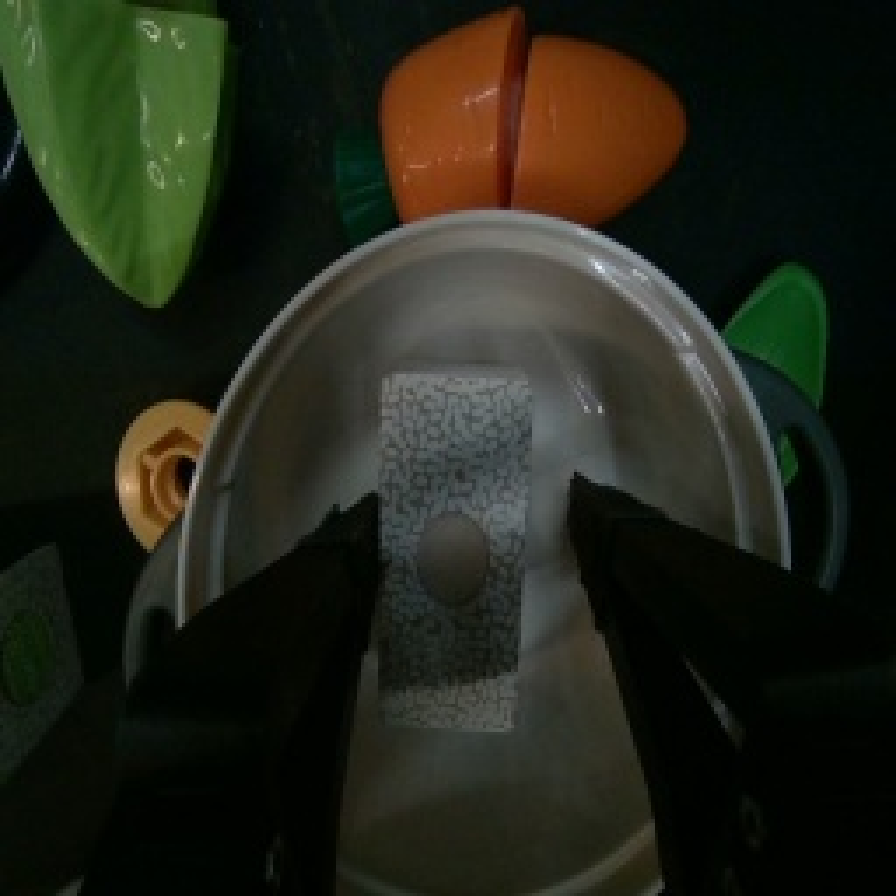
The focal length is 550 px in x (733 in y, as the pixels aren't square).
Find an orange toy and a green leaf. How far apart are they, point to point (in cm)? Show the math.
Orange toy: at (533, 117), depth ≈ 10.5 cm
Green leaf: at (131, 148), depth ≈ 11.1 cm
Gap in the image plane ≈ 8.1 cm
Depth gap = 11.1 − 10.5 = 0.6 cm
Straight-line distance = √(gap in the image plane² + depth gap²) = √(8.1² + 0.6²) = 8.1 cm
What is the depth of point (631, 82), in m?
0.112
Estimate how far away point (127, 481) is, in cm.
14.6
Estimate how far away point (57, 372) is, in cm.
15.0
